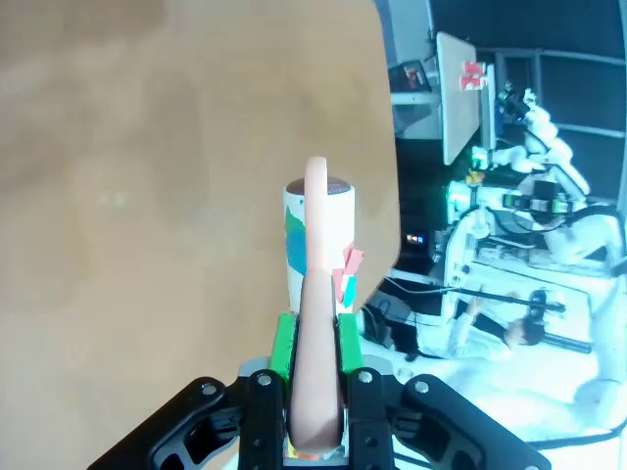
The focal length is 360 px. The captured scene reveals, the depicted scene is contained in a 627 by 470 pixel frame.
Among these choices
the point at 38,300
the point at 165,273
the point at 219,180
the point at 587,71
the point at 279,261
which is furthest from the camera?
the point at 587,71

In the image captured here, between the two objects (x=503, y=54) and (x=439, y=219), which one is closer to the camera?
(x=439, y=219)

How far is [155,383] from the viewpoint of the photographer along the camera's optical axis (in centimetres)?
30.7

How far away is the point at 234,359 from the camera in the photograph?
15.83 inches

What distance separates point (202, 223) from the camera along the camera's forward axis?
339 millimetres

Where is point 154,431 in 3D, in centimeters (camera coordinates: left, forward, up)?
(4.4, 8.3, -5.3)

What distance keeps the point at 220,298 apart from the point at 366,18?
0.564 metres

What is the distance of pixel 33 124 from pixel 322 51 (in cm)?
40.5

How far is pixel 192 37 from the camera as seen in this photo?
0.289m

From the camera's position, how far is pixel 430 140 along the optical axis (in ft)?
7.055

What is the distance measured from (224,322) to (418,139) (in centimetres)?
210.9

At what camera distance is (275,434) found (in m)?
0.087

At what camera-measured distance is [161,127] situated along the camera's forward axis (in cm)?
28.3

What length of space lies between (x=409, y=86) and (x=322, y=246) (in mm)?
1850

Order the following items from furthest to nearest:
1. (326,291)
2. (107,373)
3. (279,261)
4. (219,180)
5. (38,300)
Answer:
(279,261) → (219,180) → (107,373) → (38,300) → (326,291)

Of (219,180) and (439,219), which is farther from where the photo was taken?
(439,219)

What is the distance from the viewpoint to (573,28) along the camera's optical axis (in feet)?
8.676

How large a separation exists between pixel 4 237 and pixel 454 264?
6.247 ft

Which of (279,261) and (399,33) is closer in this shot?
(279,261)

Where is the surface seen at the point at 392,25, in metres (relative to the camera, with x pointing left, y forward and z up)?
(-0.768, 2.924, 2.069)

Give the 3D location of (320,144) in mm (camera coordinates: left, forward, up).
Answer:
(-12, 497, 139)

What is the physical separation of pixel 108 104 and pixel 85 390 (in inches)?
9.43

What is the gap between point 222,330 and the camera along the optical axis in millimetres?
382
